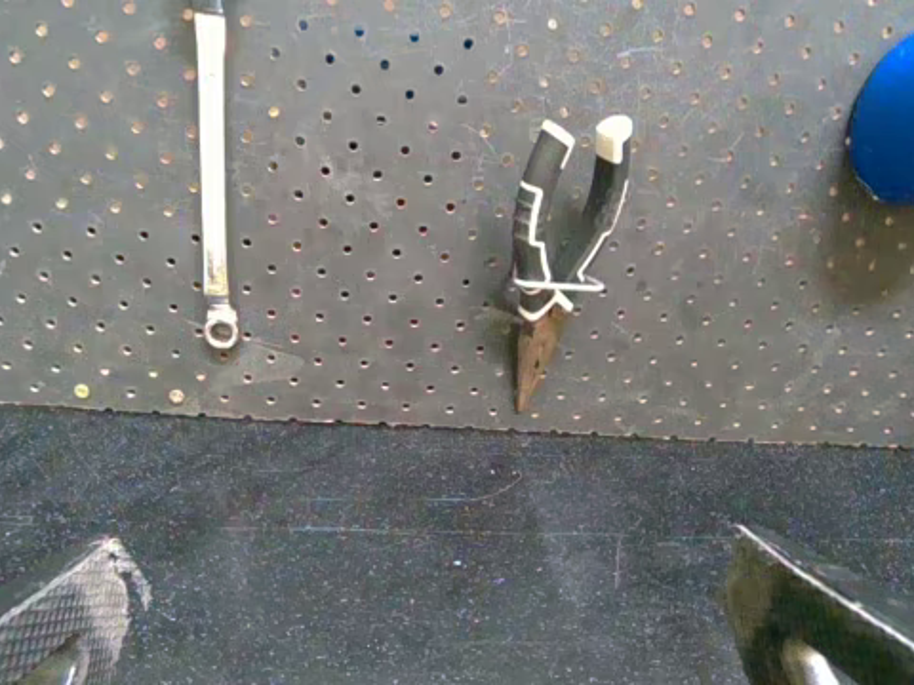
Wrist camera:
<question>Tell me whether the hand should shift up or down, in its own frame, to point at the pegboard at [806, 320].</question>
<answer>down</answer>
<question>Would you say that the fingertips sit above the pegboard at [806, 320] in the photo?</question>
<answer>no</answer>
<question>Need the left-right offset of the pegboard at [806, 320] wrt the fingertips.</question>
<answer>right 21.3 centimetres</answer>
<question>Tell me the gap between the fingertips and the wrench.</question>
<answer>26.7 centimetres</answer>
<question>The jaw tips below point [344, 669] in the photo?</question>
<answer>no</answer>
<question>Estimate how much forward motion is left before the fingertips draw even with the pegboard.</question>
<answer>26.7 centimetres</answer>
